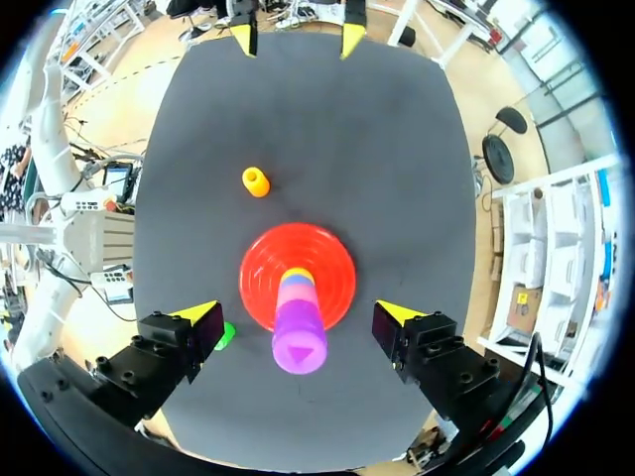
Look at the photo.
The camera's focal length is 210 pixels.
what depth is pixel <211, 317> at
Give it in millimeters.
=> From the lens, pixel <211, 317> is about 89 mm away.
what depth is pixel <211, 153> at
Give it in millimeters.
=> From the lens, pixel <211, 153> is about 316 mm away.
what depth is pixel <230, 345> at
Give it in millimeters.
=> From the lens, pixel <230, 345> is about 300 mm away.
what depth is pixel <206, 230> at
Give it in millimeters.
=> From the lens, pixel <206, 230> is about 310 mm away.
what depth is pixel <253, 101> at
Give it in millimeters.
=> From the lens, pixel <253, 101> is about 323 mm away.
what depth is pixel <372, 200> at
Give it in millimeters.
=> From the lens, pixel <372, 200> is about 317 mm away.
